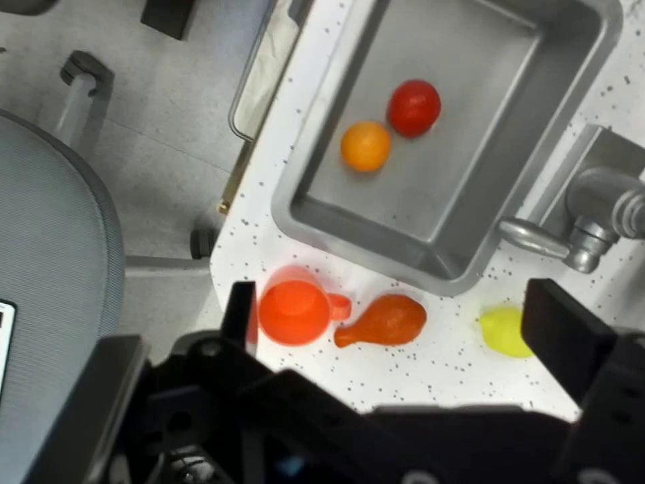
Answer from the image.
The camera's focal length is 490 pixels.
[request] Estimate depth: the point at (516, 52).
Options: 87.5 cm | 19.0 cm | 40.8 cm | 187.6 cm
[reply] 40.8 cm
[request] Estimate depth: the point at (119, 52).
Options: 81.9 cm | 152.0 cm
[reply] 81.9 cm
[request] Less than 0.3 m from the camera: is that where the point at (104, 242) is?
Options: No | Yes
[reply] No
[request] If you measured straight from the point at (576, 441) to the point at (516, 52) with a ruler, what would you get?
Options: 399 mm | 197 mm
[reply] 399 mm
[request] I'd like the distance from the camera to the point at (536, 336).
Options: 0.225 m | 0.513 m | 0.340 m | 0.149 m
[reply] 0.149 m
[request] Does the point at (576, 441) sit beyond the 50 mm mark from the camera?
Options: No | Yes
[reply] Yes
